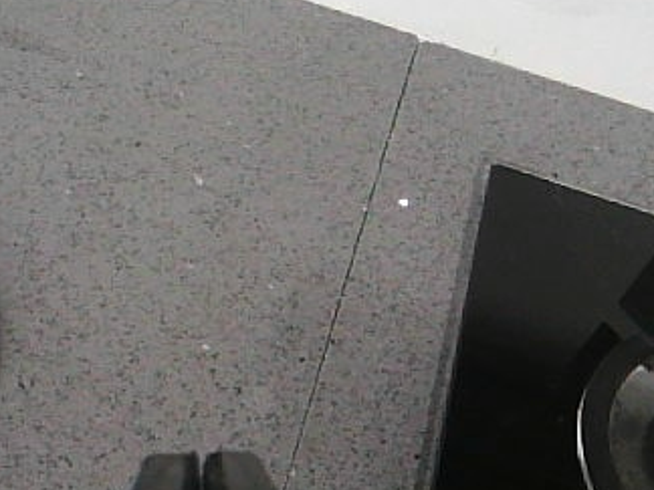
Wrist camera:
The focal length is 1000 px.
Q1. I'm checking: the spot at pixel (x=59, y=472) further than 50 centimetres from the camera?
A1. no

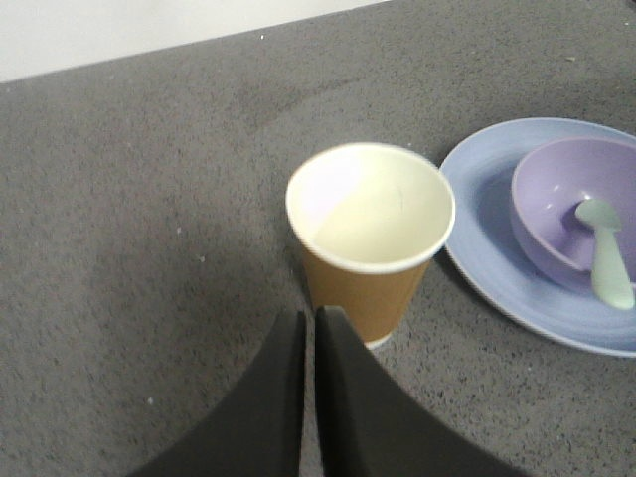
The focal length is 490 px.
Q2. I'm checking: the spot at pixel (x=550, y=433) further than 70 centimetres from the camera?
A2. no

